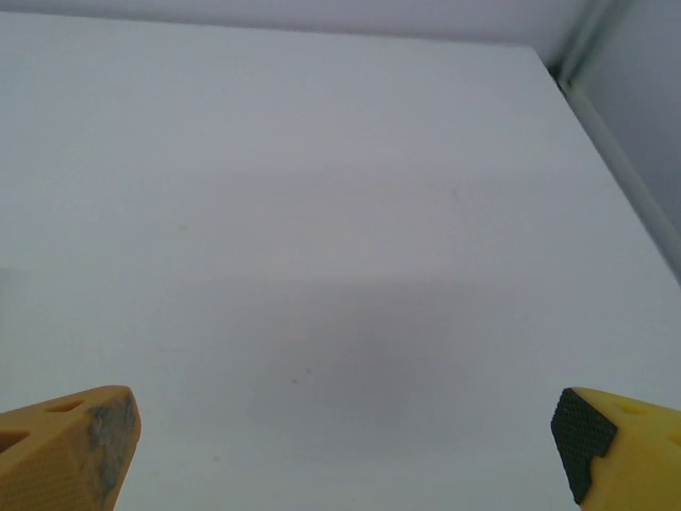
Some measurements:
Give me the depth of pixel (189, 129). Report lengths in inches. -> That's 13.1 in.
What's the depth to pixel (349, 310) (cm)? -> It's about 25.8 cm away.
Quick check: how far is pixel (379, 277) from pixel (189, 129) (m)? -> 0.197 m
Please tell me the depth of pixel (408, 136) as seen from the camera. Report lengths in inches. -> 14.2 in.
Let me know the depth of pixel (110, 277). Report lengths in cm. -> Depth: 25.0 cm.
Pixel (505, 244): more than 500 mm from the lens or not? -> no
